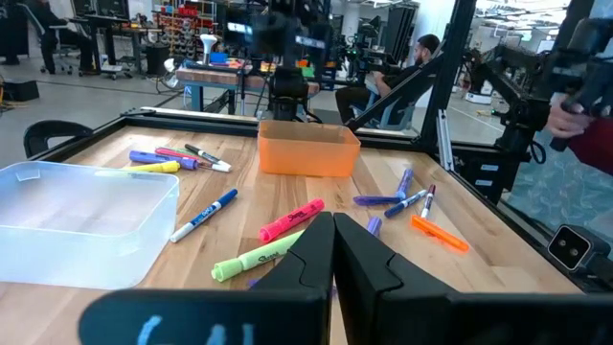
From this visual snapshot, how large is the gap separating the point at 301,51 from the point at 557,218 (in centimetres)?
251.2

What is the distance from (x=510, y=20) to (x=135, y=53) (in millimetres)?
4680

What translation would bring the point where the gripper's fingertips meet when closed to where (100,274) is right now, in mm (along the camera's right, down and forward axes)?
(-198, 70, 167)

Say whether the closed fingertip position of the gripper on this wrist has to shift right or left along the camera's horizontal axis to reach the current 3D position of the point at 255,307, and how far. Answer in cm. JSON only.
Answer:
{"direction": "left", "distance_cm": 1.6}

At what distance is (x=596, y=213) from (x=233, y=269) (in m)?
2.238

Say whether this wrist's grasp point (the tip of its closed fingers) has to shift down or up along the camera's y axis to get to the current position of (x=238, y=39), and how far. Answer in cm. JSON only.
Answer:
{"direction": "up", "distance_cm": 25.4}

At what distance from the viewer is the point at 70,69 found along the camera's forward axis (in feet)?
14.497

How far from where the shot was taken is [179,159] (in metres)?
0.542

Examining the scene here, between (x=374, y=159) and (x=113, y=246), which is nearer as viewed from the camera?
(x=113, y=246)

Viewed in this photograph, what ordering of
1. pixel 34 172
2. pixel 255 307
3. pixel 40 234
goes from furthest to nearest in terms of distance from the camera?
pixel 34 172 > pixel 40 234 > pixel 255 307

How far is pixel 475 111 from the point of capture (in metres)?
3.956

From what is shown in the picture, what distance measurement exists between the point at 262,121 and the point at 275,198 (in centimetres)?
20.5

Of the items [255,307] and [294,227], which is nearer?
[255,307]

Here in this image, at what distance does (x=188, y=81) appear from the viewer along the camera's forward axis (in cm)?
161.7

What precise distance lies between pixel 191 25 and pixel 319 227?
4.640 m

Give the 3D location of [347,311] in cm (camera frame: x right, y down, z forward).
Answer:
(1.0, 3.7, 8.4)

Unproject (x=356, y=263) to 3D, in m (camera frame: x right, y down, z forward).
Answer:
(0.011, 0.021, 0.074)

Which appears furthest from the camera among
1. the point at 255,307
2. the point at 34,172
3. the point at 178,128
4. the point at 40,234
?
the point at 178,128

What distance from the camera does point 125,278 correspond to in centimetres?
28.4

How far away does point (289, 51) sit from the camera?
51.0cm

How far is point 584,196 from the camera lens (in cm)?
187.5

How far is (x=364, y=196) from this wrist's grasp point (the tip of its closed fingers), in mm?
398

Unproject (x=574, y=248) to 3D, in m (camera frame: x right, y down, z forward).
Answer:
(0.326, 0.090, 0.377)

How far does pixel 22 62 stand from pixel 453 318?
611.6 cm

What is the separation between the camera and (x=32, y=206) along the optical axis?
1.195ft

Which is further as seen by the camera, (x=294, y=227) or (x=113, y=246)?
(x=294, y=227)

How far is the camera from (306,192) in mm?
515
